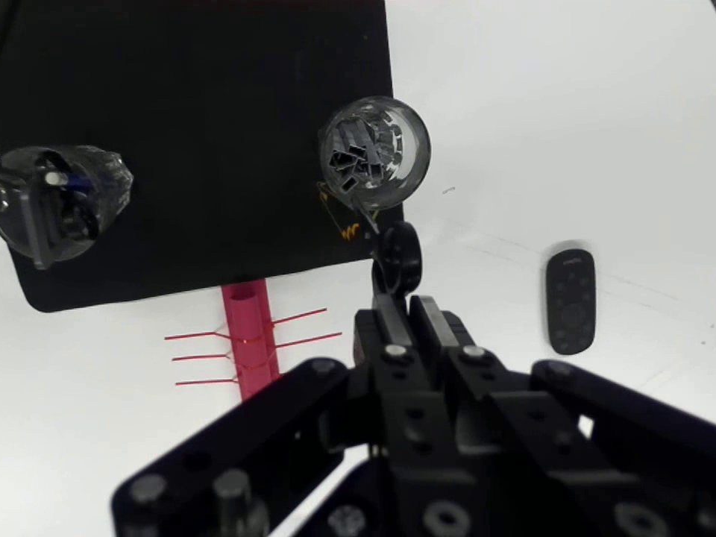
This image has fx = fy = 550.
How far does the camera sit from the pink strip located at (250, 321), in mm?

512 mm

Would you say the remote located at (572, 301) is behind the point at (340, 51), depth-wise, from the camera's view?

yep

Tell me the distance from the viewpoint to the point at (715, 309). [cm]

62.3 cm

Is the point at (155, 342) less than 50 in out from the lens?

yep

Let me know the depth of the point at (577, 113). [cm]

52.7 cm

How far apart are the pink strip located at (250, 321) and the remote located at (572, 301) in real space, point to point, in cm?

33.5 cm

